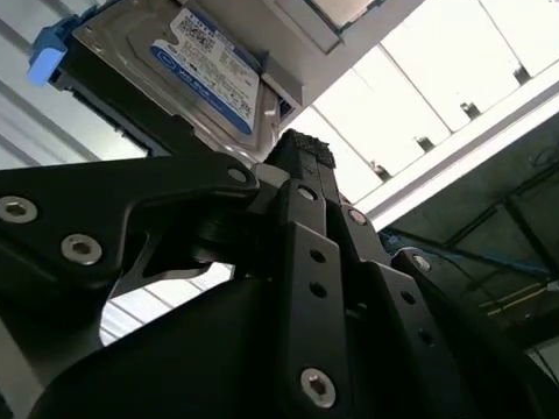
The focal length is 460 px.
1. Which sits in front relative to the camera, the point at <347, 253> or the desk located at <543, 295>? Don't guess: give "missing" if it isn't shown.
missing
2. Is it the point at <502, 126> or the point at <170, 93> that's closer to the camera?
the point at <170, 93>
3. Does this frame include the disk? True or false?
true
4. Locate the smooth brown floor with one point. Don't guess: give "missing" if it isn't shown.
missing
